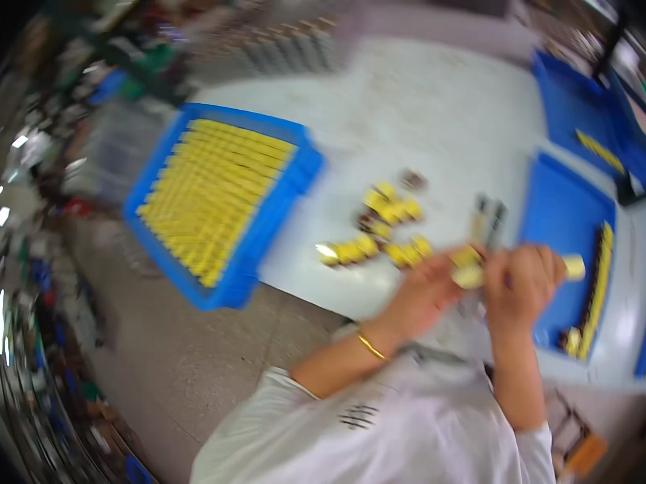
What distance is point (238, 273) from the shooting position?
378 mm

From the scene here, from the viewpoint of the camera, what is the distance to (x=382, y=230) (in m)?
0.35

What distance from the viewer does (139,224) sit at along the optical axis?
0.50 m

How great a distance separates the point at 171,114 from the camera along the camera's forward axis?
20.43 inches

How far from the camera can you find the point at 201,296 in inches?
14.79

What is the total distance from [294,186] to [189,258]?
0.798 feet

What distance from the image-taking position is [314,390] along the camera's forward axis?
0.30m

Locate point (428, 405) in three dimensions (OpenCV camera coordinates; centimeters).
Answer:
(11.2, 17.3, 20.5)

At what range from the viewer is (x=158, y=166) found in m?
0.52

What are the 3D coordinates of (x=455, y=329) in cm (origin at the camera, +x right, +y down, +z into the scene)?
(19.9, 13.1, 31.8)

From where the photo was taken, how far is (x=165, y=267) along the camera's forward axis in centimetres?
41.7

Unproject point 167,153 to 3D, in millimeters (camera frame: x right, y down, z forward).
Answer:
(-403, -232, 521)

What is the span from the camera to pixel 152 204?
0.51m
